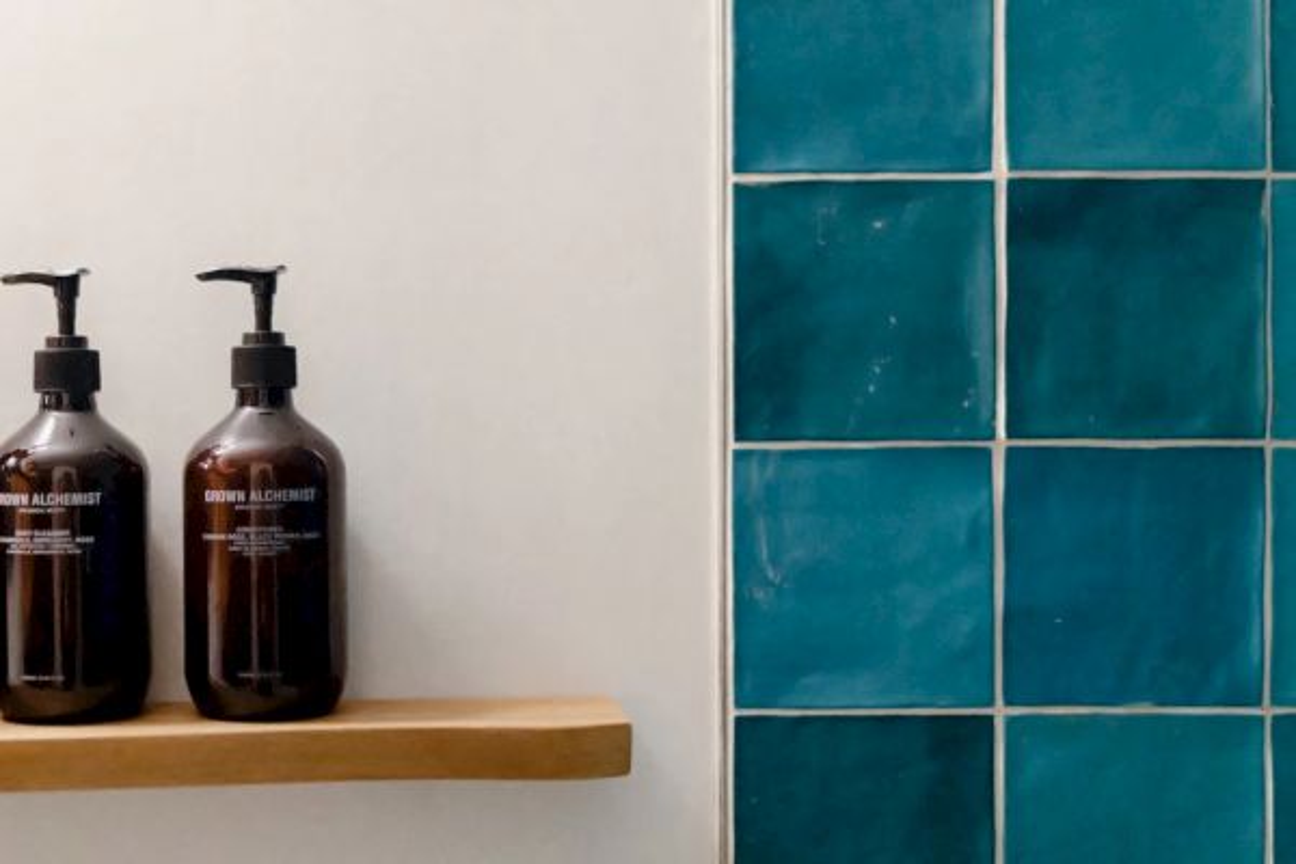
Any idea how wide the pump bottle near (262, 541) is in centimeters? 7.3 centimeters
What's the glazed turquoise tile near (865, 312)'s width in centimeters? 13.8 centimeters
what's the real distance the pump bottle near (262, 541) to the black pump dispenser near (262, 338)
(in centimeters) 9.8 centimeters
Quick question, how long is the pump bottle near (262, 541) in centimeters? 21.1 centimeters
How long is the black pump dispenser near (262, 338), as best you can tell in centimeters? 5.7 centimeters
